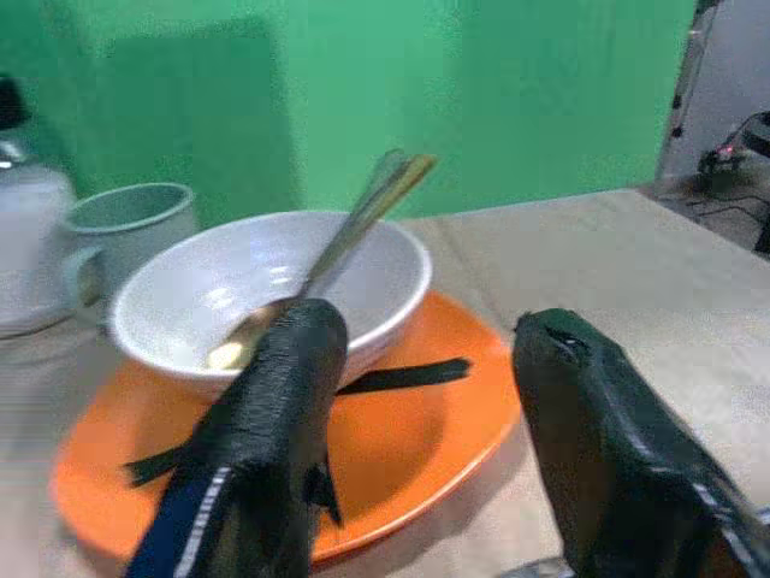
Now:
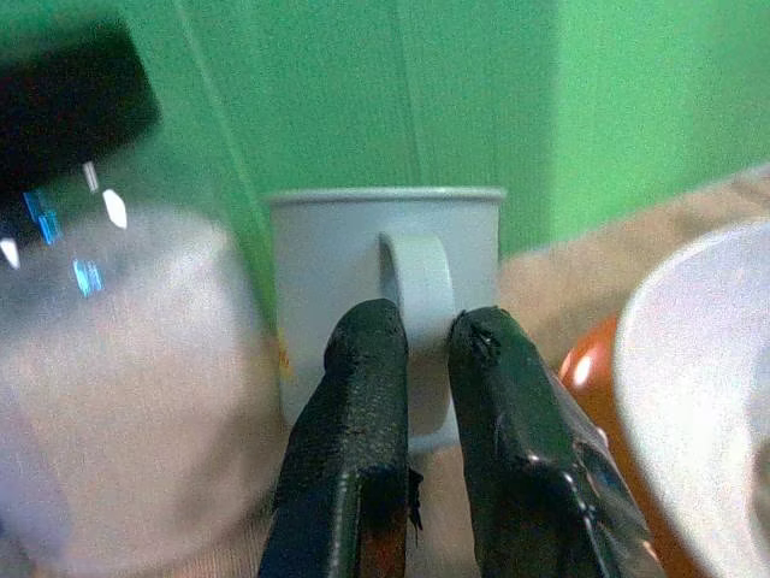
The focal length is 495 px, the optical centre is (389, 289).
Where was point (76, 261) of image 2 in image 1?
out of view
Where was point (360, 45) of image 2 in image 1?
[144, 85]
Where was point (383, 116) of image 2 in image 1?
[160, 125]
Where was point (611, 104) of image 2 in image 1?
[318, 145]
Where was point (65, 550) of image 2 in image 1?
out of view
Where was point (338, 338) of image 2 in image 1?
on the gripper
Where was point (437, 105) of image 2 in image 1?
[195, 125]
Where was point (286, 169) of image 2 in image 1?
[101, 143]
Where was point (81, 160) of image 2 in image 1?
out of view
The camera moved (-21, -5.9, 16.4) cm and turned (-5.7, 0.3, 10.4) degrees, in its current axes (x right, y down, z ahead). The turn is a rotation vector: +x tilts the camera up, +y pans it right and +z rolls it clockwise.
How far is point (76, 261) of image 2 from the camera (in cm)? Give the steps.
In image 1: out of view, so can't triangulate
Estimated depth: about 12.0 cm
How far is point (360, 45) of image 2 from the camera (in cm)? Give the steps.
In image 1: (144, 85)
Lens distortion: small
With the camera's turn undone = (144, 85) rotated by (5.7, -0.3, -10.4) degrees = (91, 76)
Disparity in x = 91 - 360 = -269 px
Pixels from centre = 91 - 389 = -298 px
Depth = (focal length * move right - pixels from centre * move ahead) / disparity = (495 * (-21) - (-298) * 16.4) / (-269) = (-10395 - (-4887.2)) / (-269) = -5507.8 / (-269) = 20.5 cm
